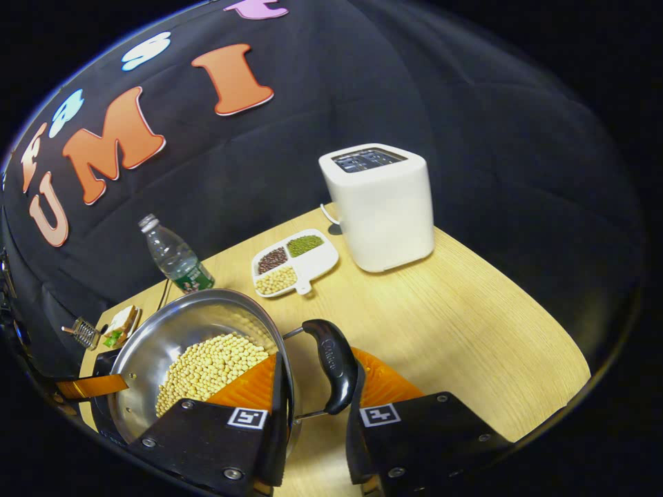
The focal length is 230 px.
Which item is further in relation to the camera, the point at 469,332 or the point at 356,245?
the point at 356,245

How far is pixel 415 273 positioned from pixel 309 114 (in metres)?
0.531

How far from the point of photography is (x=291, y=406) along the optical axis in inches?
3.13

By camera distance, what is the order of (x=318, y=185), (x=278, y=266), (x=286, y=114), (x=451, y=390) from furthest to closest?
1. (x=318, y=185)
2. (x=286, y=114)
3. (x=278, y=266)
4. (x=451, y=390)

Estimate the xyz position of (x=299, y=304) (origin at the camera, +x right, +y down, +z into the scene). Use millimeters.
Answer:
(-46, 93, 309)

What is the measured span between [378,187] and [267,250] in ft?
0.948

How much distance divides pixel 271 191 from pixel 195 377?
0.545 metres

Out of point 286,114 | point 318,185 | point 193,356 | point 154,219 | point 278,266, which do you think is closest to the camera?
point 193,356

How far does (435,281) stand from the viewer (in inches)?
10.51

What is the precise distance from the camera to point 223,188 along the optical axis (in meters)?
0.528

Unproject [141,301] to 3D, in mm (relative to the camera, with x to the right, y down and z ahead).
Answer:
(-554, 176, 455)

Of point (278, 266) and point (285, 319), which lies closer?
point (285, 319)

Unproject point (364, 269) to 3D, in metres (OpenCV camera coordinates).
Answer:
(0.047, 0.033, 0.308)

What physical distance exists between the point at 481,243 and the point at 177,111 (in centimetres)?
107.2

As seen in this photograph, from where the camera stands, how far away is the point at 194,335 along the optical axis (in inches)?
7.66

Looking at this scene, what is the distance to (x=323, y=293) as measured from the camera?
0.315 meters

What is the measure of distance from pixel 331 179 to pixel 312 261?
0.522 feet

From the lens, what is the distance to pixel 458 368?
161 mm

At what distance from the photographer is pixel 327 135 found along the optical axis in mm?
554

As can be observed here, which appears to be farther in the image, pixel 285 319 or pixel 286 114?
pixel 286 114

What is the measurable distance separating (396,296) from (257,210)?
0.479 metres

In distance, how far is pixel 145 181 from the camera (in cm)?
41.3

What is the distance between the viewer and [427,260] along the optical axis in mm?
304
